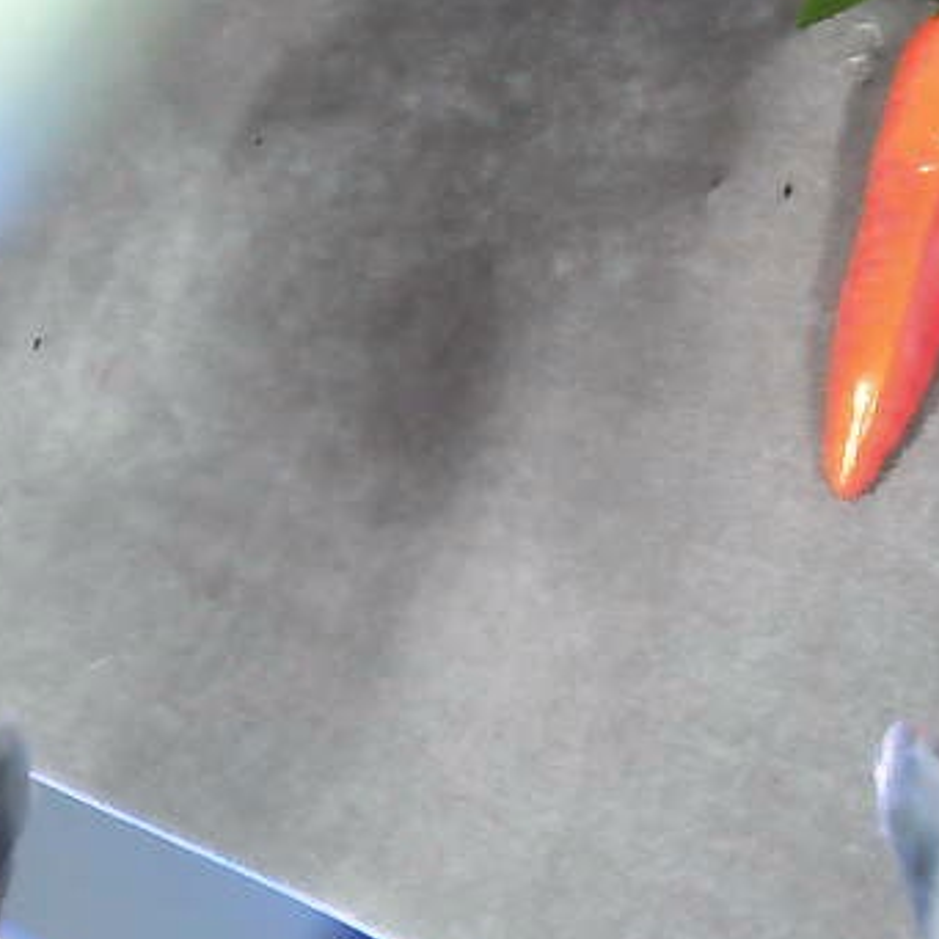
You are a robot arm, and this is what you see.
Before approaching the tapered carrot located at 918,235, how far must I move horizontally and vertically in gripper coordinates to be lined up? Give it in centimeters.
right 12.2 cm and up 2.3 cm
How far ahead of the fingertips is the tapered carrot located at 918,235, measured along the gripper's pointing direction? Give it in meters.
0.223 m
